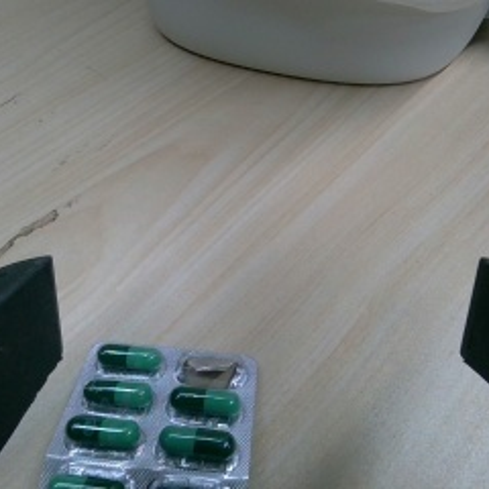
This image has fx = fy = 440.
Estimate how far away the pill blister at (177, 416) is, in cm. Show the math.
Physical span: about 5.7 cm
Edges: (62, 416), (253, 416)
Span in pixels = 253 - 62 = 191 px
Distance = focal length * physical span / span in pixels = 440 * 5.7 / 191 = 13.1 cm
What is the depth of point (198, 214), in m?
0.18
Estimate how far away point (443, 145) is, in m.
0.20
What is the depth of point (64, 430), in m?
0.13
